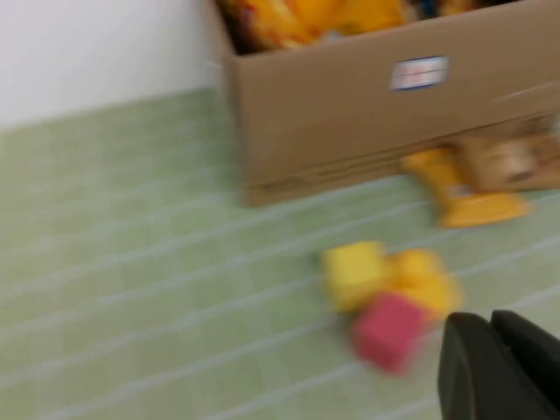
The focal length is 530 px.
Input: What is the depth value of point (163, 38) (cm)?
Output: Roughly 56.8 cm from the viewpoint.
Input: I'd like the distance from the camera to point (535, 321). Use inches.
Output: Roughly 15.5 in from the viewpoint.
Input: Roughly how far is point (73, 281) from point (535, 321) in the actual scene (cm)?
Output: The distance is about 35.0 cm.
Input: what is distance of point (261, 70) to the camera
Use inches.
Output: The depth is 14.9 in.
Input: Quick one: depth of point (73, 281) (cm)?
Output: Looks like 41.5 cm.
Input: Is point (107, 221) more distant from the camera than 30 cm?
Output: yes
